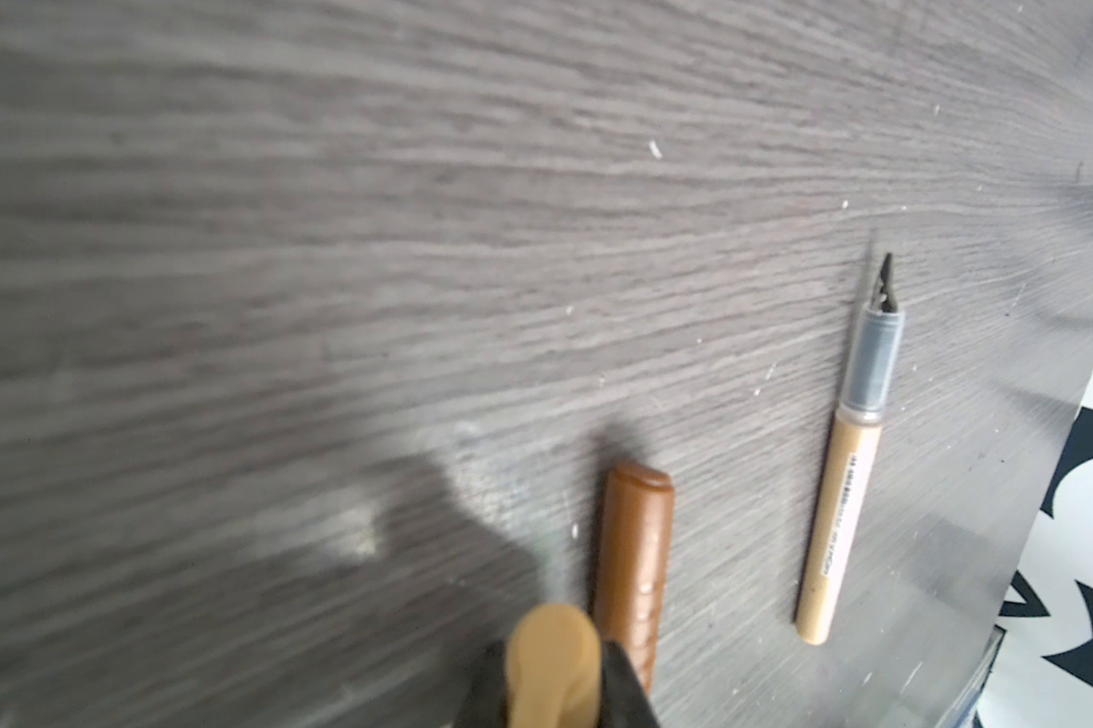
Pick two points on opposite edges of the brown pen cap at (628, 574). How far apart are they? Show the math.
Actual size ≈ 1.2 cm
Edges: (598, 571), (665, 578)
Size in pixels = √((665 − 598)² + (578 − 571)²) = 67 px
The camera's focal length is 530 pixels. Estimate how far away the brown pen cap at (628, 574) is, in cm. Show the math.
Distance = focal length × actual size ÷ size in pixels = 530 × 1.2 ÷ 67 = 9.5 cm
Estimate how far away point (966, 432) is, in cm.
25.5
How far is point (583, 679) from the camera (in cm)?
7.6
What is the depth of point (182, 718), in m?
0.06
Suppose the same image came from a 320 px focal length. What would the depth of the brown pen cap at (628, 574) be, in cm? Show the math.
Distance = focal length × actual size ÷ size in pixels = 320 × 1.2 ÷ 67 = 5.7 cm
